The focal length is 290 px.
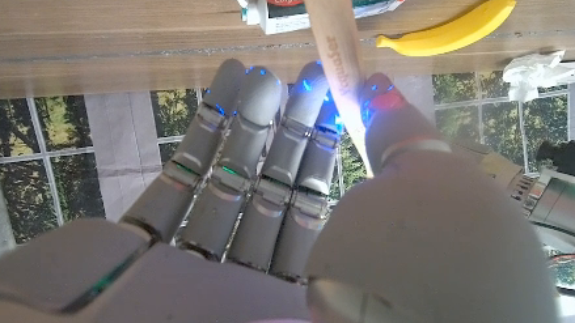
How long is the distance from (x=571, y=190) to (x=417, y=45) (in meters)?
0.281

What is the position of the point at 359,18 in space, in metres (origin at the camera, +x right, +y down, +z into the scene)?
(0.094, -0.170, 0.405)

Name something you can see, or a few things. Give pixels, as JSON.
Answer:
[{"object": "wooden toothbrush", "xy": [330, 34]}]

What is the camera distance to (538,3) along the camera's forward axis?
1.305 feet

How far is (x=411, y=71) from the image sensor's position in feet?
2.320

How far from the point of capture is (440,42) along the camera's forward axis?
1.436 ft

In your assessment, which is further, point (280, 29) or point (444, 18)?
point (444, 18)

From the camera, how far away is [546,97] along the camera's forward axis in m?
0.808

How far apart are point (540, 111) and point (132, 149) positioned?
106.2 centimetres

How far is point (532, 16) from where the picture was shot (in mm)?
441

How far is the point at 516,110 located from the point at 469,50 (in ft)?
1.145

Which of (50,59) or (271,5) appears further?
(50,59)

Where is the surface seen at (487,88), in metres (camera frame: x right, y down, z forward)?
(0.522, -0.172, 0.789)

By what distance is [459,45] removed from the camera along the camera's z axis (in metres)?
0.426

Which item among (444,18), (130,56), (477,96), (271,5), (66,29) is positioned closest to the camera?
(271,5)

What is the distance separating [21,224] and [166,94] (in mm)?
464

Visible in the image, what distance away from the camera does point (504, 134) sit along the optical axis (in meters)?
0.795

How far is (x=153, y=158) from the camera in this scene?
0.718 meters
